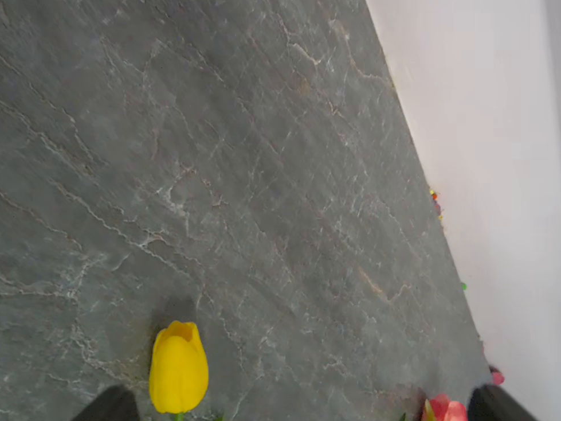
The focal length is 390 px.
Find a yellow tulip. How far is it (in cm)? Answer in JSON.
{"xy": [179, 365], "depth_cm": 21.6}
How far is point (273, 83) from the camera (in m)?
0.32
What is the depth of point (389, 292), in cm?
45.3
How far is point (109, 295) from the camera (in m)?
0.22
